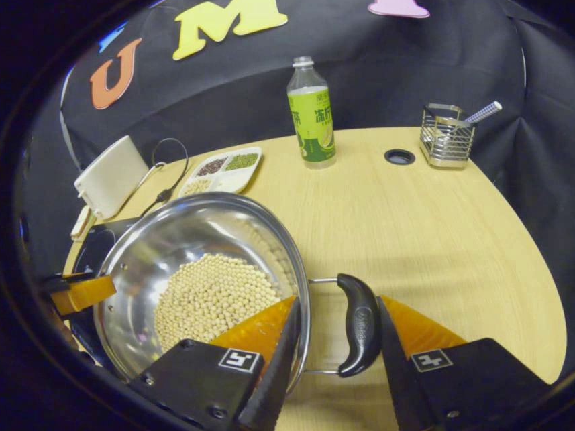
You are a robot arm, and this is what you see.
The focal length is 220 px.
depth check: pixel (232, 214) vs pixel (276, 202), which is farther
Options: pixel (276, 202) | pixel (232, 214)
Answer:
pixel (276, 202)
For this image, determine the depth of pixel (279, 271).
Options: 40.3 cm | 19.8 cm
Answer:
19.8 cm
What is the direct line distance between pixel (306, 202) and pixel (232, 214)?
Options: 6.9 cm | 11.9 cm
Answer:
11.9 cm
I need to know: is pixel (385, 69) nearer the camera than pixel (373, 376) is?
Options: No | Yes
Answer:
No
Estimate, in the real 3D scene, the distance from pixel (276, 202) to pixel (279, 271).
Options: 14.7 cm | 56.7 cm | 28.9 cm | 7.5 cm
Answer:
14.7 cm
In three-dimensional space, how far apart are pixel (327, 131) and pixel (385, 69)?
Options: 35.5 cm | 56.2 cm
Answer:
35.5 cm
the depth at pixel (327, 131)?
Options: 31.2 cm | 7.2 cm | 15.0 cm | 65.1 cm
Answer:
31.2 cm
